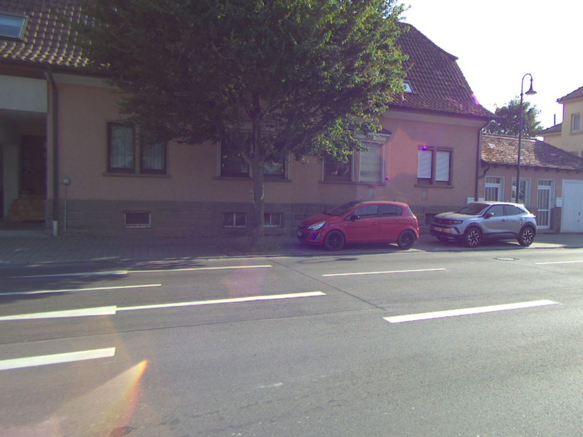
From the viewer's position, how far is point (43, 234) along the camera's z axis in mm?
13457

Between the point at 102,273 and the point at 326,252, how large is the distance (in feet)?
18.6

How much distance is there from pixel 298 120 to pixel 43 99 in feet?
25.0

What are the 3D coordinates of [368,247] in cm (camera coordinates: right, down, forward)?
(236, 86, 1303)

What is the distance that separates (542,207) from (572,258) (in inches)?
399

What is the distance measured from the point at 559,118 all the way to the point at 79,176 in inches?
1125

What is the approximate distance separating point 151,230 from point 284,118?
5.65 metres

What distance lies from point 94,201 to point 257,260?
22.0 feet

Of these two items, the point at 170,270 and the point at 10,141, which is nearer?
the point at 170,270

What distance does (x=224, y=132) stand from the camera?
12426mm

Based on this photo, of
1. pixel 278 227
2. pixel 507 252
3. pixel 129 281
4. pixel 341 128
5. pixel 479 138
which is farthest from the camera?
pixel 479 138

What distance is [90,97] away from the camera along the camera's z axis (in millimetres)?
14025

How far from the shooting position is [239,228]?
15.3m

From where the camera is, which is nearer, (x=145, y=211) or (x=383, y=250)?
(x=383, y=250)

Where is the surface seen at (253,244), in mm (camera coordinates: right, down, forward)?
(-1074, 715, 12753)

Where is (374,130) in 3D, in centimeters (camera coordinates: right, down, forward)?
(321, -329, 1643)

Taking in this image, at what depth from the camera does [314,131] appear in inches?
522

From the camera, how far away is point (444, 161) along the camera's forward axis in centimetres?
1794

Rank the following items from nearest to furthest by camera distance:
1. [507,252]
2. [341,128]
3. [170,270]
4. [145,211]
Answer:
[170,270] < [507,252] < [341,128] < [145,211]

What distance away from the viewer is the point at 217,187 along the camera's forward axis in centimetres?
1526

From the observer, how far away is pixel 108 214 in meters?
14.4

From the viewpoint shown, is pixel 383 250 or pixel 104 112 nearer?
pixel 383 250

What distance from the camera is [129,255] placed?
11.0 metres
